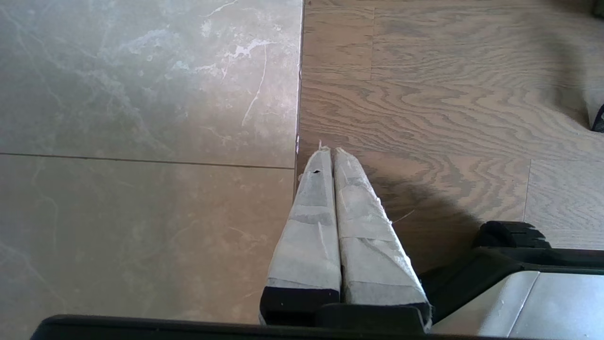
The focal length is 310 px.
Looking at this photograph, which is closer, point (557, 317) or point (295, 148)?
point (557, 317)

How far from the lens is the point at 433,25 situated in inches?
21.66

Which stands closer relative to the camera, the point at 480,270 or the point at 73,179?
the point at 480,270

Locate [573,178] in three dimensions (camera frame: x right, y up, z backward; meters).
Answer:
(0.507, -0.009, -0.568)

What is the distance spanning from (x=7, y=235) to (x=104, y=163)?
285mm

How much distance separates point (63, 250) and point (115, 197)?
17.3 centimetres

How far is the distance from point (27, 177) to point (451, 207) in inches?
33.53

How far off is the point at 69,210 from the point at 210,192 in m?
0.30

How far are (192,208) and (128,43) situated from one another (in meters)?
0.34

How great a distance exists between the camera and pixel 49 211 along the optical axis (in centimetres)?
62.0

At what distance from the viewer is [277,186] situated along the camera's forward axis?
1.920 ft

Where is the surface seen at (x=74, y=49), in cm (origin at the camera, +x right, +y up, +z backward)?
(-43.8, 23.7, -57.5)

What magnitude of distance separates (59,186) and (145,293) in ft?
0.91

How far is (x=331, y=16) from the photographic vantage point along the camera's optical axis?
0.56m

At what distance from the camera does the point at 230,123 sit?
22.69 inches

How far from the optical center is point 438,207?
0.58 meters

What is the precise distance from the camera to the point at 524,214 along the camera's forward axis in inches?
22.81

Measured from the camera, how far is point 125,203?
599 millimetres

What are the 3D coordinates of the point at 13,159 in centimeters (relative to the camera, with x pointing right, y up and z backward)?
(-58.9, 3.0, -61.2)

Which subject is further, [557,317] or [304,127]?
[304,127]

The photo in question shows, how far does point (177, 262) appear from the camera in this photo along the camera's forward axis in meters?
0.60
